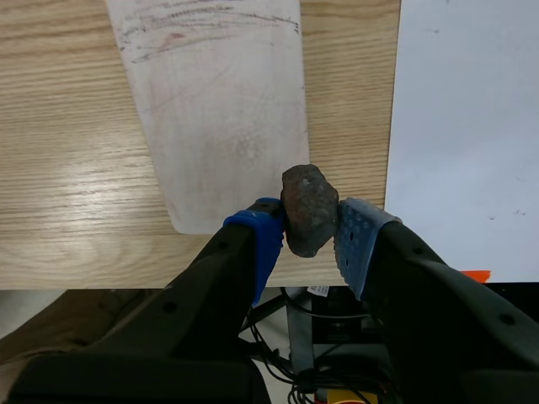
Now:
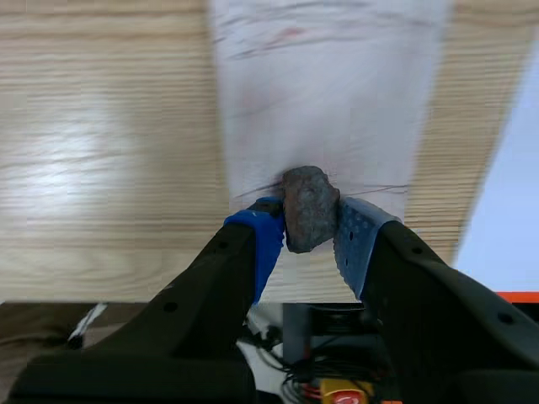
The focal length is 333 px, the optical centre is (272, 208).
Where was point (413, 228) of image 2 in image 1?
hidden
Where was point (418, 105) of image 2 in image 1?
[298, 89]
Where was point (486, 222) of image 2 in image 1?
[405, 201]
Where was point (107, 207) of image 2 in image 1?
[70, 198]
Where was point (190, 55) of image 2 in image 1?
[113, 64]
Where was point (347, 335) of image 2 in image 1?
[348, 343]
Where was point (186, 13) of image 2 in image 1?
[103, 30]
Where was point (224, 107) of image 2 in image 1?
[137, 102]
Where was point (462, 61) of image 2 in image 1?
[338, 49]
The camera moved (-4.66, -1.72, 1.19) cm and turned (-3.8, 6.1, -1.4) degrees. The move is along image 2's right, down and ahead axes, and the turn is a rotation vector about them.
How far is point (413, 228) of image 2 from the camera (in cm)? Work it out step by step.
In image 1: hidden, so can't triangulate
Estimated depth ≈ 13.9 cm
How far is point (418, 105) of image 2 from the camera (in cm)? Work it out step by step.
In image 1: (298, 89)
Lens distortion: small
Without the rotation = (298, 89) rotated by (3.8, -6.1, 1.4) degrees = (266, 64)
Shift in x = 266 - 418 = -152 px
Pixels from centre = 266 - 272 = -6 px
Depth = (focal length · move right - pixels from centre · move ahead) / shift = (333 · (-4.66) - (-6) · 1.19) / (-152) = (-1551.78 - (-7.14)) / (-152) = -1544.64 / (-152) = 10.2 cm
